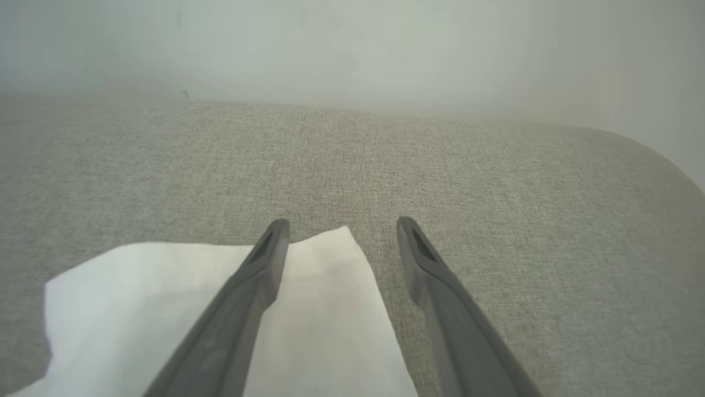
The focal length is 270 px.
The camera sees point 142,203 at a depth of 11.1 centimetres.
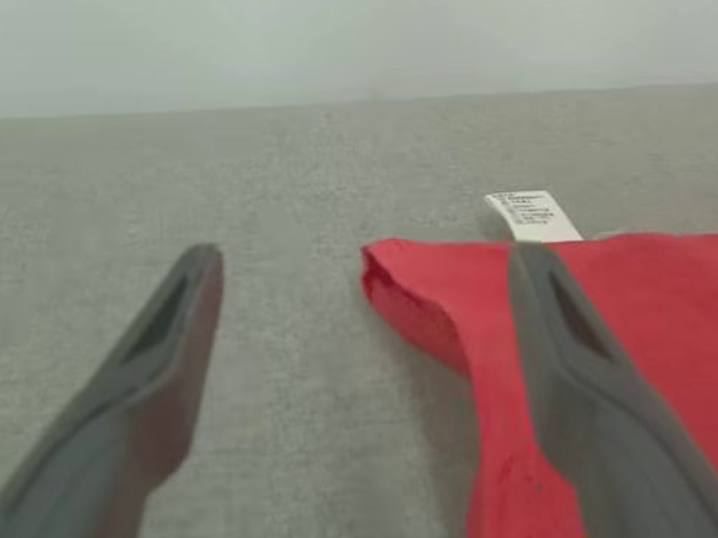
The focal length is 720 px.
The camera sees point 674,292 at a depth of 23.2 centimetres.
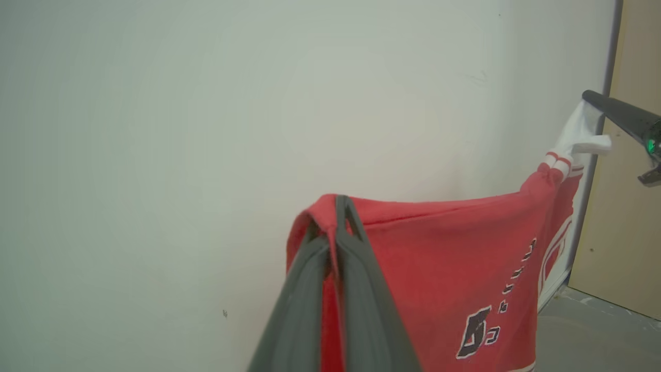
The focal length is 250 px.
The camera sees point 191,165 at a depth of 22.4 centimetres.
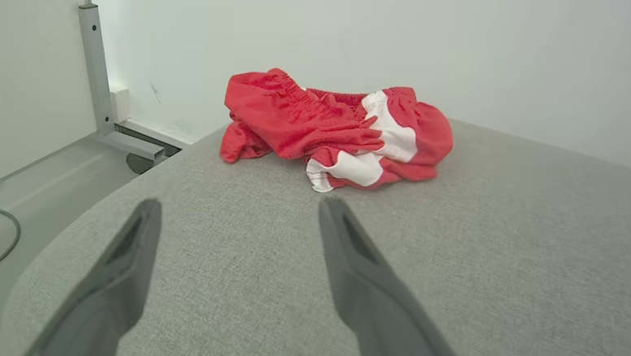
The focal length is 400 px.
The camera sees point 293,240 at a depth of 29.3 centimetres.
